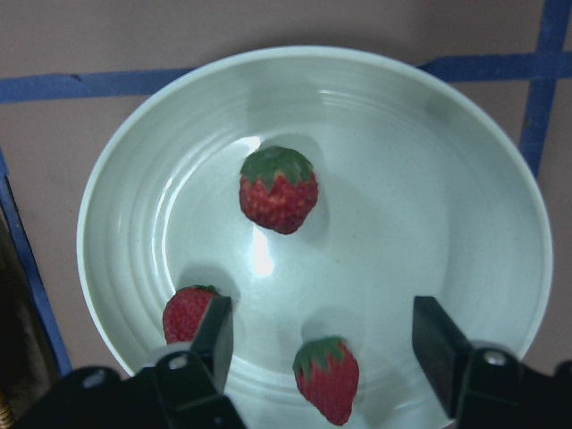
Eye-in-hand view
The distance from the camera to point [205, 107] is 158 millimetres.
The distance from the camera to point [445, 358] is 118 millimetres.
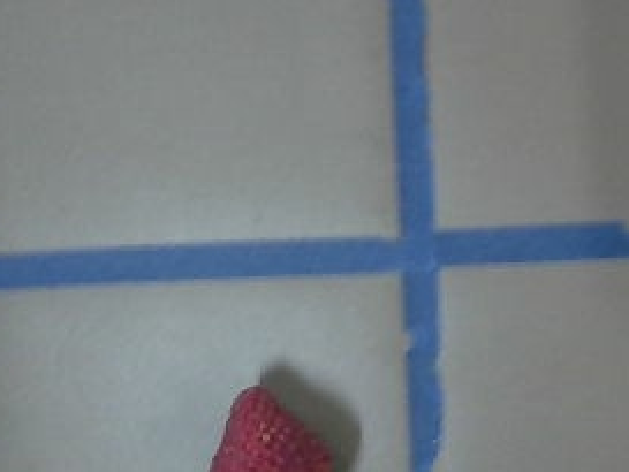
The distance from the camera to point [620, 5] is 261 millimetres.
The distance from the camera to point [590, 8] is 263 millimetres.
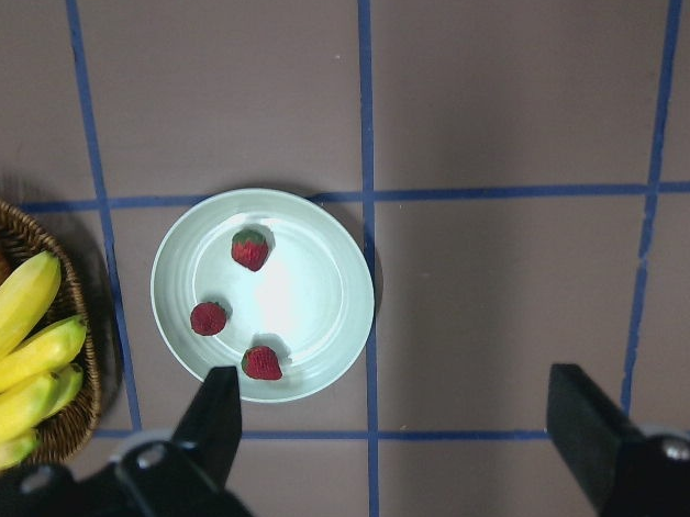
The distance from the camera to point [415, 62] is 411 millimetres.
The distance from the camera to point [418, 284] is 461 millimetres.
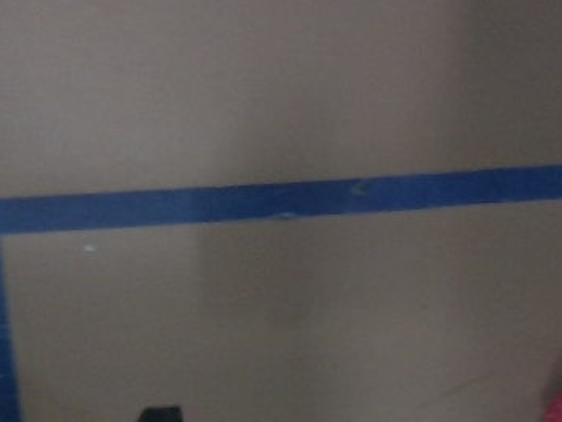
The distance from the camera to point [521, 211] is 203 millimetres.
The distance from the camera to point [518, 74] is 194 millimetres.
